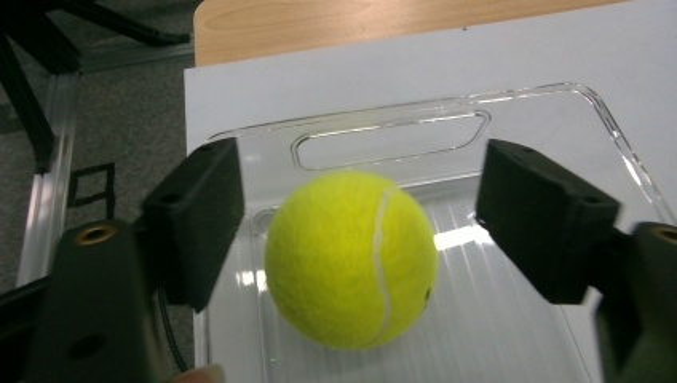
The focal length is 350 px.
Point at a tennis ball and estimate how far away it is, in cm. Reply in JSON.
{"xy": [352, 252], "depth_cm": 10.9}
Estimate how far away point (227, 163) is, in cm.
9.6
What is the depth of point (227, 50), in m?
0.277
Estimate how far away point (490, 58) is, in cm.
24.2
